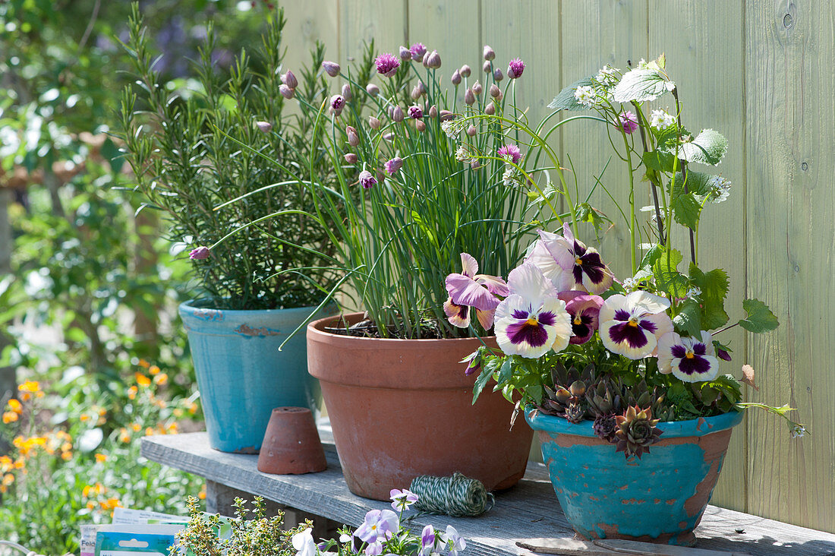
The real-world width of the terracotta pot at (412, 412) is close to 243 millimeters.
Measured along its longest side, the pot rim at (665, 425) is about 184 millimeters.
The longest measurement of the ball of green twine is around 84 millimeters.
